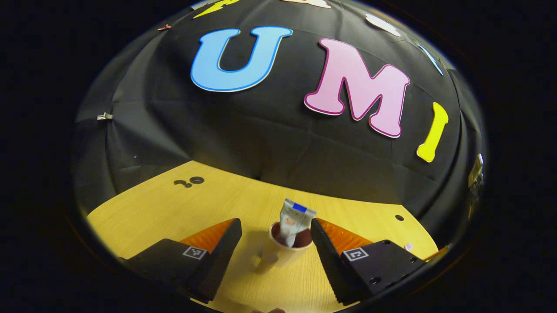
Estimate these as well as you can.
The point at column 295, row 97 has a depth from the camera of 339 millimetres.
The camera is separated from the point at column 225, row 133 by 419 millimetres.
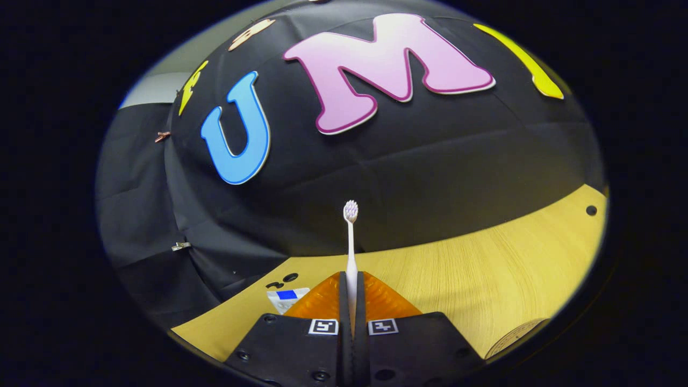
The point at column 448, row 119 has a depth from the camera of 234 millimetres.
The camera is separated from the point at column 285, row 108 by 315 millimetres.
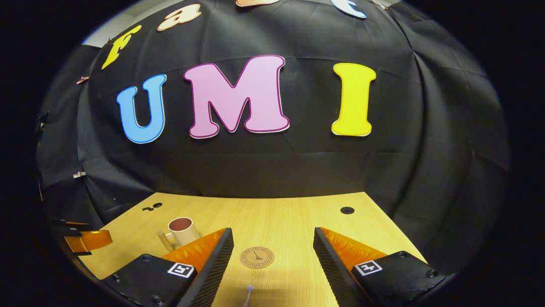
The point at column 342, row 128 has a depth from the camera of 546 millimetres.
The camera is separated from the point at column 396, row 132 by 524 millimetres.
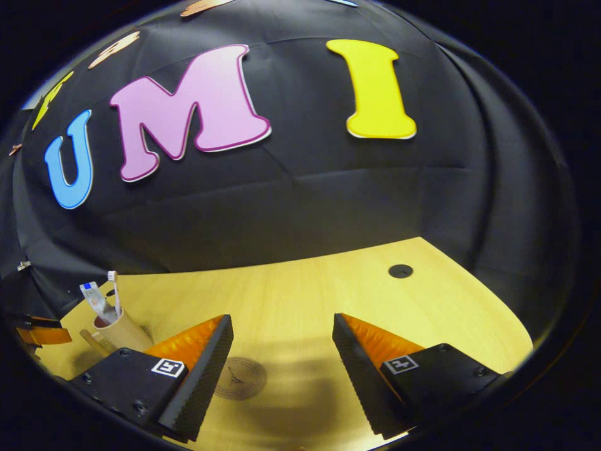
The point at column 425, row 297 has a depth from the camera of 290 millimetres.
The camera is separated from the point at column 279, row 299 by 363 millimetres.
